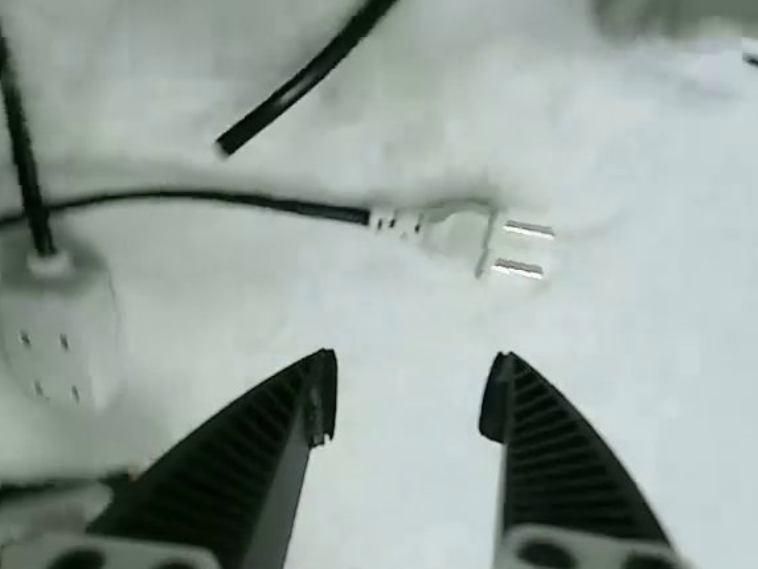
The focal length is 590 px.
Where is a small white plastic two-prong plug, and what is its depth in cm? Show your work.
Position in the image: (474, 234)
Endpoints: (390, 208), (548, 264)
Apparent size = sqrt((548 - 390)**2 + (264 - 208)**2) = 168 px
True size ~ 5.2 cm
Distance = focal length * true size / apparent size = 590 * 5.2 / 168 = 18.3 cm
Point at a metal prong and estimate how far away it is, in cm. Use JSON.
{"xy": [503, 265], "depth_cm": 18.5}
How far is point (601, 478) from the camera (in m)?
0.09
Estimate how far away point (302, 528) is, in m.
0.24
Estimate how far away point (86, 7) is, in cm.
15.5
